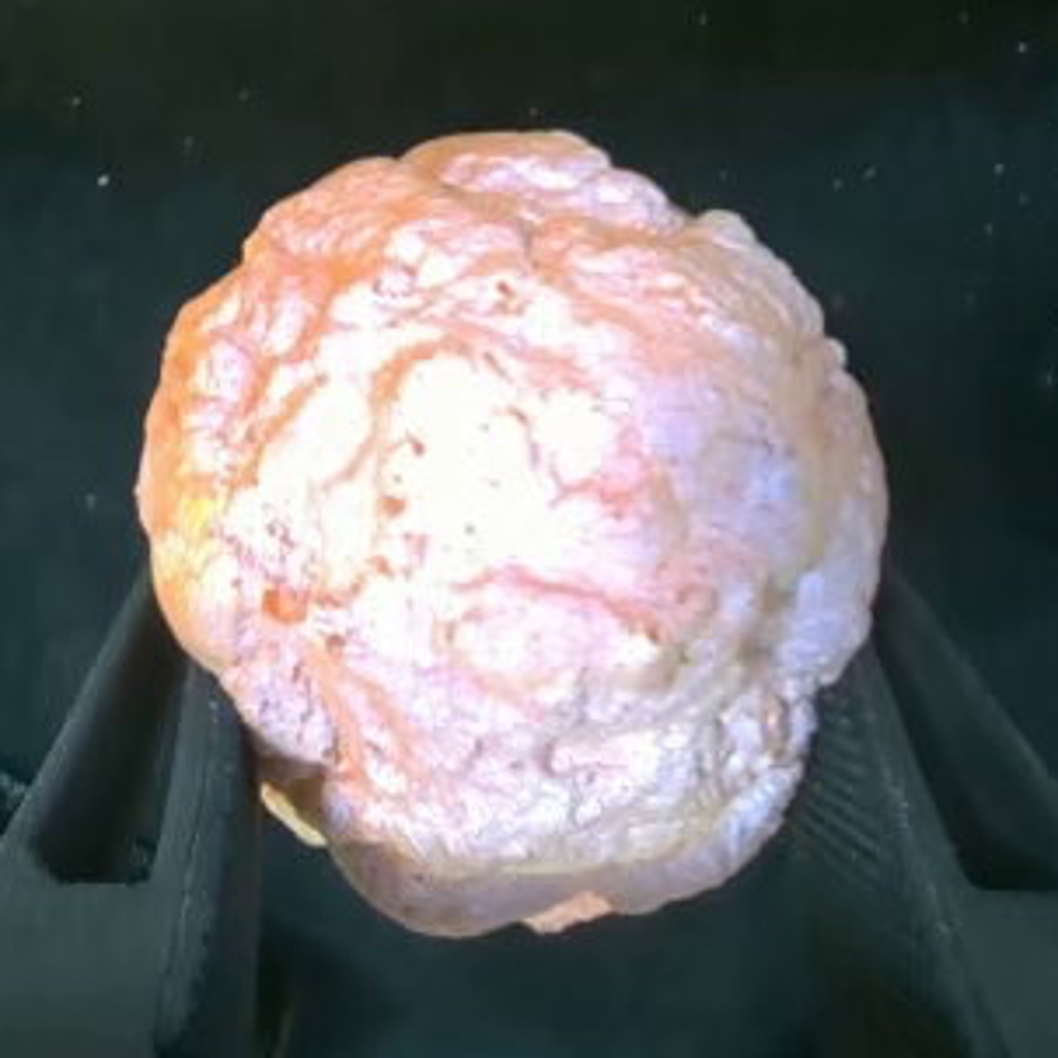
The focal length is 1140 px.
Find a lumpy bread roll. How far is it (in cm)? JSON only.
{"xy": [515, 466], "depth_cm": 7.6}
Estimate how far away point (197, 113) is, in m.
0.115
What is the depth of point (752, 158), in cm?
11.5
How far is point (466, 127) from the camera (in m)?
0.114
